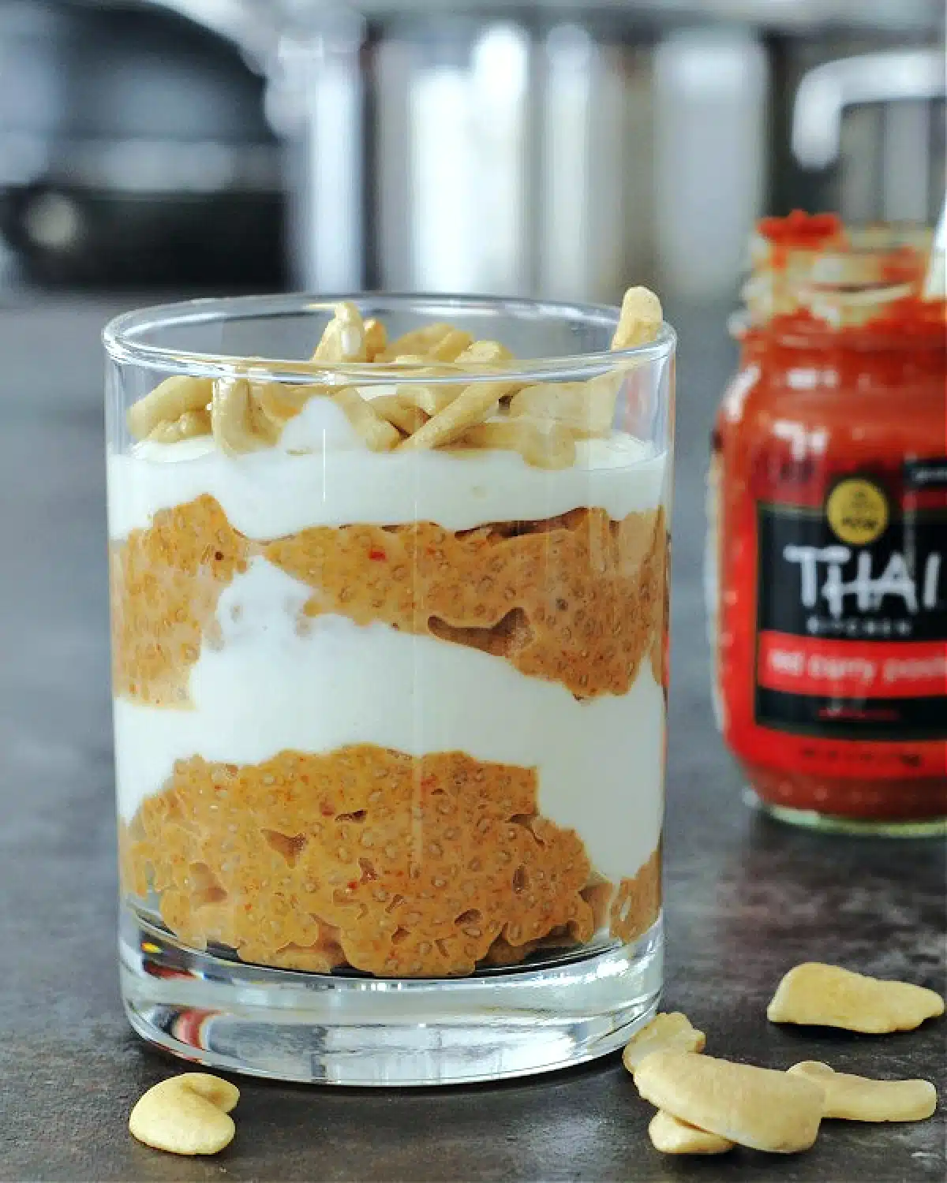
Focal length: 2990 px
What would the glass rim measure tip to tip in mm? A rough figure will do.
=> 78 mm
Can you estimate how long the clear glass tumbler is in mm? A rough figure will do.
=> 106 mm
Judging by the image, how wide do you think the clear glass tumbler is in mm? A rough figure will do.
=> 73 mm
